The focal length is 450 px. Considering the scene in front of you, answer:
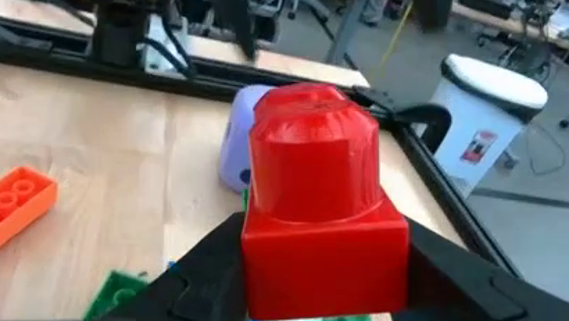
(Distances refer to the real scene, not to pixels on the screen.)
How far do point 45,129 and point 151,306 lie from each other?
1.297 ft

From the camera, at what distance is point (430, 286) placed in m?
0.077

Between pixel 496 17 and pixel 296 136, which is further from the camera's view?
pixel 496 17

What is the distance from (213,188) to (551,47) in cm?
273.0

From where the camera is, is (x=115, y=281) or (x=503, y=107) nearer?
(x=115, y=281)

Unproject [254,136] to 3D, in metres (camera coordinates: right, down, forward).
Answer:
(-0.006, -0.005, 0.094)

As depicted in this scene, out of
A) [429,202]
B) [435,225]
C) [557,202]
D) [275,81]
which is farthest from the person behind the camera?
[557,202]

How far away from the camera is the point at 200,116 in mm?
500

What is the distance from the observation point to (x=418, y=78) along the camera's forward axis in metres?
3.523

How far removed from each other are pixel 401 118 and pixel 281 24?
2.980 meters

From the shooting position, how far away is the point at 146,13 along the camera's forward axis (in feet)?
1.563

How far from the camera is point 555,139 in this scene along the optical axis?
3414 mm

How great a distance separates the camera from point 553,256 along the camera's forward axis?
2.092m

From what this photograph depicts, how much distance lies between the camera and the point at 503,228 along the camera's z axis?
7.070ft

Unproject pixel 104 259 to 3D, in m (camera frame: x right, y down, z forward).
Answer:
(-0.127, 0.069, 0.312)

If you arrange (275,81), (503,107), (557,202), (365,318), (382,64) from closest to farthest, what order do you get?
(365,318) → (275,81) → (503,107) → (557,202) → (382,64)

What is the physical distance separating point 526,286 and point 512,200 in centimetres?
262.7

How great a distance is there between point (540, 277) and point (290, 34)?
2223 millimetres

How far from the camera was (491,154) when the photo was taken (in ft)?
6.714

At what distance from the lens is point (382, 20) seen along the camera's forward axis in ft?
14.666

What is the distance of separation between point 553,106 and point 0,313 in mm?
4559

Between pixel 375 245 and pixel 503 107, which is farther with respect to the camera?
pixel 503 107

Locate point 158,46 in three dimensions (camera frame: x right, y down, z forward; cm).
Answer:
(-14.8, -13.4, 52.2)
